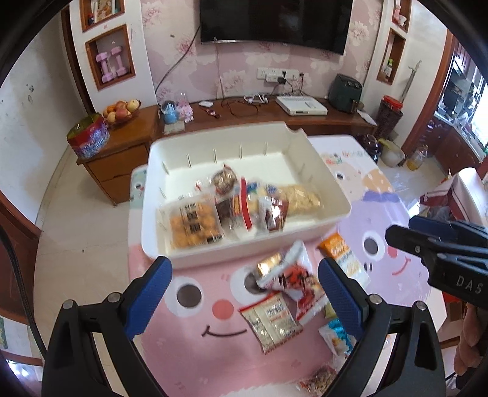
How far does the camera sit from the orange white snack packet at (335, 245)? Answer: 29.8 cm
